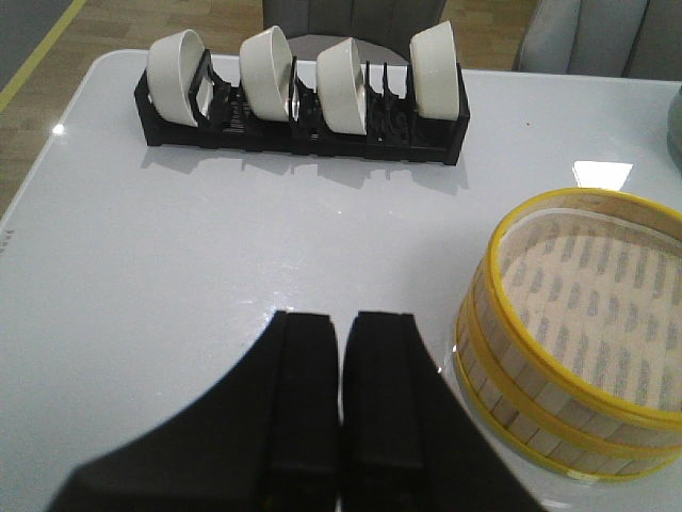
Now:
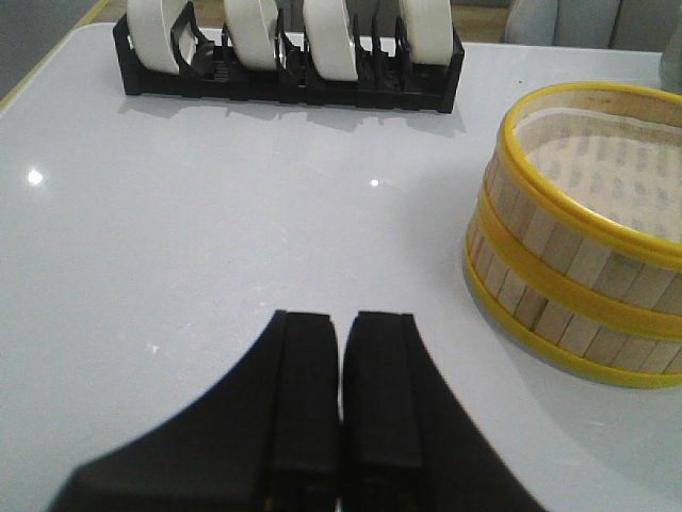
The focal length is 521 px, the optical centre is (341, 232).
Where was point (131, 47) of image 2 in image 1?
[151, 104]
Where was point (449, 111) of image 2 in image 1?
[454, 163]
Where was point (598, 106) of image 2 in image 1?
[587, 206]
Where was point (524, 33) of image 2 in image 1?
[539, 56]
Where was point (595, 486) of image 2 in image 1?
out of view
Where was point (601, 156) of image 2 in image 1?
[584, 261]
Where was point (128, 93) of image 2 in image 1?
[149, 144]
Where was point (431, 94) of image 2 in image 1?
[437, 148]
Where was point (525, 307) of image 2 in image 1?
[501, 410]
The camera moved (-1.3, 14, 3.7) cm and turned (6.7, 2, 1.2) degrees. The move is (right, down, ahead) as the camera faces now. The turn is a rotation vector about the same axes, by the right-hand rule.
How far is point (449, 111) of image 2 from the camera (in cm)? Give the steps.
Match in image 1: (454, 163)
Lens distortion: small
Corrected for the turn = (454, 163) rotated by (-6.7, -2, -1.2) degrees = (433, 222)
Disparity in y = 222 - 111 = 111 px
Pixels from centre = 222 - 232 = -10 px
Depth = (focal length · move down - pixels from centre · move ahead) / disparity = (521 · 14 - (-10) · 3.7) / 111 = (7294 - (-37)) / 111 = 7331 / 111 = 66.0 cm
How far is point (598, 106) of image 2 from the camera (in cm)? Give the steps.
Match in image 1: (587, 206)
Lens distortion: small
Corrected for the turn = (587, 206) rotated by (-6.7, -2, -1.2) degrees = (565, 262)
Disparity in y = 262 - 106 = 156 px
Pixels from centre = 262 - 232 = 30 px
Depth = (focal length · move down - pixels from centre · move ahead) / disparity = (521 · 14 - 30 · 3.7) / 156 = (7294 - 111) / 156 = 7183 / 156 = 46.0 cm
